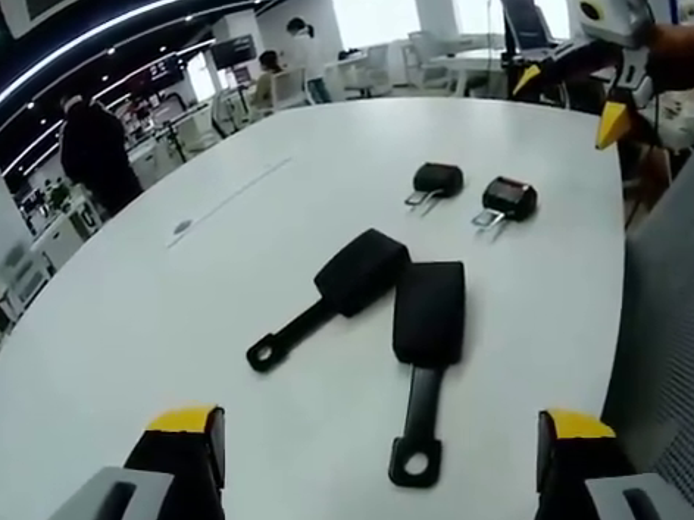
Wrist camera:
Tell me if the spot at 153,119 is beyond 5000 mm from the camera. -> no
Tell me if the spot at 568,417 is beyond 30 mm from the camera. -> yes
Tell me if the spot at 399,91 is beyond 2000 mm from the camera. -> yes
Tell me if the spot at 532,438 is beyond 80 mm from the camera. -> yes
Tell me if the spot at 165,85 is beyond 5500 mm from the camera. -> no
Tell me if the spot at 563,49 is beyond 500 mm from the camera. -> no
